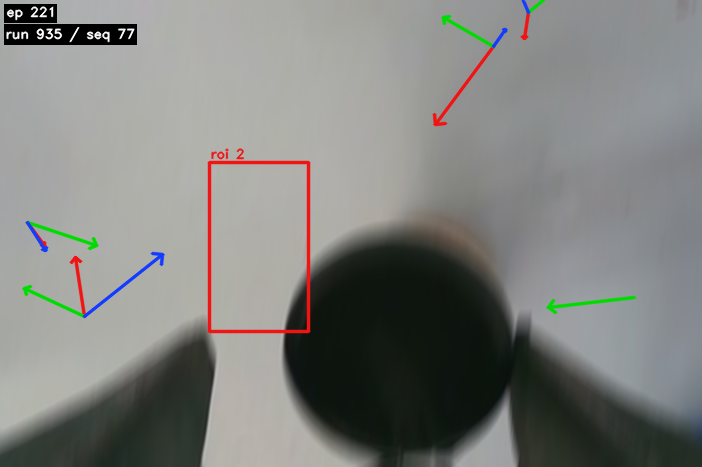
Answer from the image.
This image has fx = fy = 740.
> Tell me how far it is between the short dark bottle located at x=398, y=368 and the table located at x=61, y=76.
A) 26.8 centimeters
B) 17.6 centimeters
B)
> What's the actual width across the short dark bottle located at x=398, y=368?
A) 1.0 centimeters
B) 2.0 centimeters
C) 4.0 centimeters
C)
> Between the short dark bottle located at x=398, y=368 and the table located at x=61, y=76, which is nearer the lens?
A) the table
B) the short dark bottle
B)
